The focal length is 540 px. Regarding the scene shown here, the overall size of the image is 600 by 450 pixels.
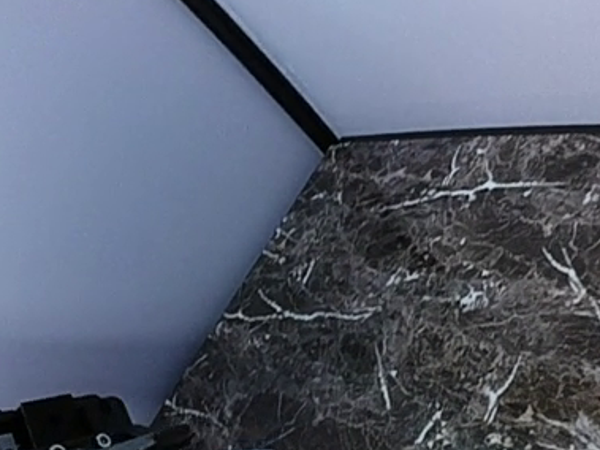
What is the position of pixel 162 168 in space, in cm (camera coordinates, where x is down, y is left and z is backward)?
(-8.7, 20.8, -80.5)

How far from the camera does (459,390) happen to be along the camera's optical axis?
490 mm

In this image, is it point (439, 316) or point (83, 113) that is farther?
point (83, 113)

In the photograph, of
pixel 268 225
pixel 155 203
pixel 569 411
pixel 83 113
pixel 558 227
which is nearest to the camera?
pixel 569 411

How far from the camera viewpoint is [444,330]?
551 mm

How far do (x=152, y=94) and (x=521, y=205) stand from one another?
54.7cm

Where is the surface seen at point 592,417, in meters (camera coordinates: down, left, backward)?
(0.155, -0.247, -0.388)

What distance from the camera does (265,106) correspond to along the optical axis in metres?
0.923

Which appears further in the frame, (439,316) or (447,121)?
(447,121)

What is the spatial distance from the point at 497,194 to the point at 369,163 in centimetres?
25.2

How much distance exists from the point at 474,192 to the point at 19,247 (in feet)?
1.970

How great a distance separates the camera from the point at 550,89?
1.965 ft

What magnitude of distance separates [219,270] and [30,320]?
311mm

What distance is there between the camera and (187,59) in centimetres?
82.7

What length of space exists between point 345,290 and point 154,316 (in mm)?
307

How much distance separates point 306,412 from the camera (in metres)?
0.593

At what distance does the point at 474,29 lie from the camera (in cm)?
59.8

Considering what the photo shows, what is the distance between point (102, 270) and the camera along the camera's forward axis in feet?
2.448

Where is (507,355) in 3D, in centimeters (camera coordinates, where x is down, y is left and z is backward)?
(12.1, -19.9, -48.1)

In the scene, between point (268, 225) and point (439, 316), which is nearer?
point (439, 316)

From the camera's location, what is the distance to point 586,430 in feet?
1.267

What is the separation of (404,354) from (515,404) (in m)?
0.145

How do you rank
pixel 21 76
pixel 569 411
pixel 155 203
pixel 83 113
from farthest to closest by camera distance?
1. pixel 155 203
2. pixel 83 113
3. pixel 21 76
4. pixel 569 411
